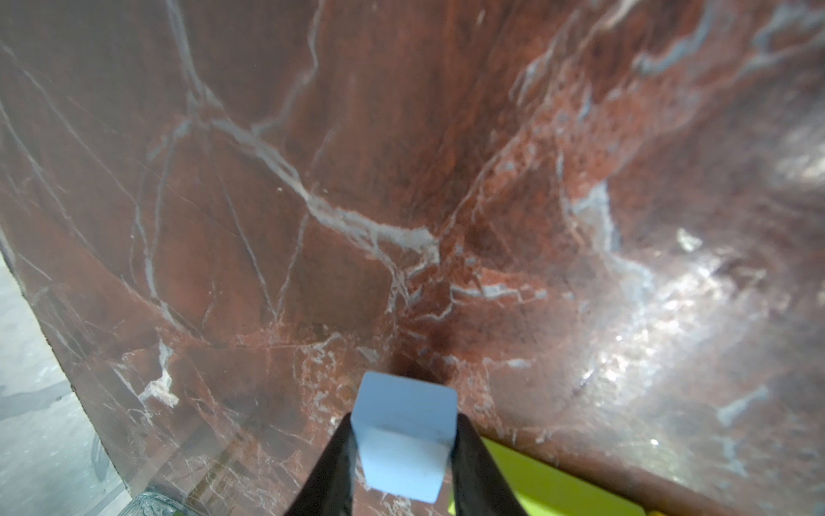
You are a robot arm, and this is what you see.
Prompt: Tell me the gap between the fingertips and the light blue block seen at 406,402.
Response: Looks like 0.7 inches.

